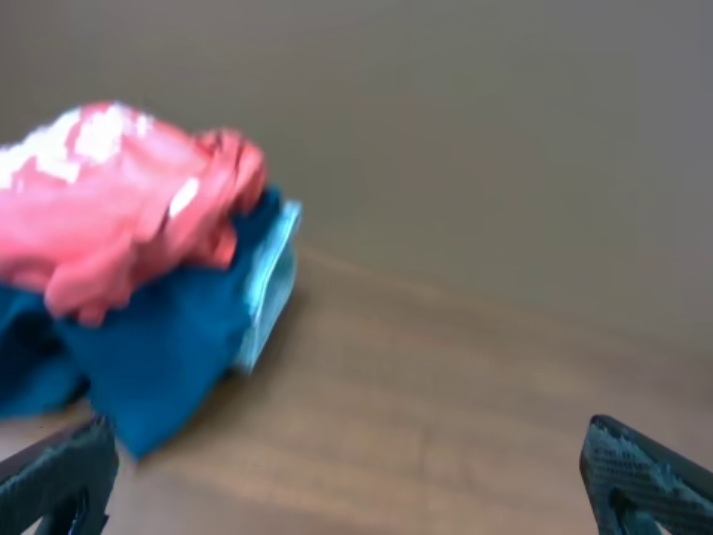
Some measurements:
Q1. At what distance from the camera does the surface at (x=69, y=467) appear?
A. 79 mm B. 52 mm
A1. A

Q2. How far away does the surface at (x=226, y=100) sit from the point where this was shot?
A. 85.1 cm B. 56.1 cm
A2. B

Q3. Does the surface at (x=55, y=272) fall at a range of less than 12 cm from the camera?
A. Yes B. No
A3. B

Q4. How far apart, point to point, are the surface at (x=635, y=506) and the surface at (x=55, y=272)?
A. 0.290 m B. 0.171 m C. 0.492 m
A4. A

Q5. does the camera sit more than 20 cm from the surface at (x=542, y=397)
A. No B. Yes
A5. B

